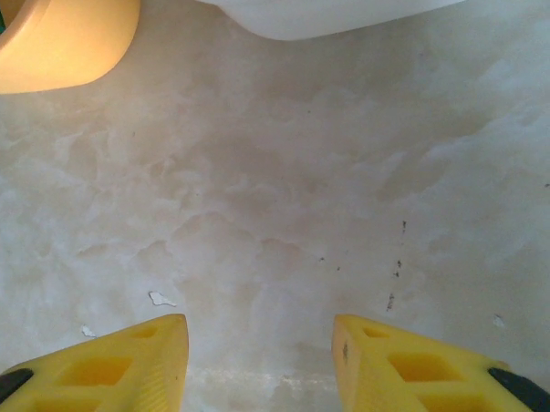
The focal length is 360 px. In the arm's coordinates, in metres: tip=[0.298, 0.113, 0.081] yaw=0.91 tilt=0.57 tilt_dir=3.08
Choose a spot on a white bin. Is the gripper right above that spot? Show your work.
White bin: pixel (279, 6)
Spot straight below the gripper: (313, 277)
Gap right in the picture ≈ -0.001 m
Gap up in the picture ≈ 0.096 m
Picture right, in the arm's axes = (cos(yaw), sin(yaw)) = (cos(0.91), sin(0.91)) = (0.614, 0.790)
Picture up, in the arm's axes = (-sin(yaw), cos(yaw)) = (-0.790, 0.614)
Move = gap right × picture right + gap up × picture up = -0.001 × (0.614, 0.790) + 0.096 × (-0.790, 0.614) = (-0.076, 0.058) m
Goal = tip + move = (0.298, 0.113) + (-0.076, 0.058) = (0.222, 0.171) m
Length of the move = √((-0.076)² + 0.058²) = 0.096 m
Lined up (within 0.02 m)? 0.096 ≥ 0.02, so no
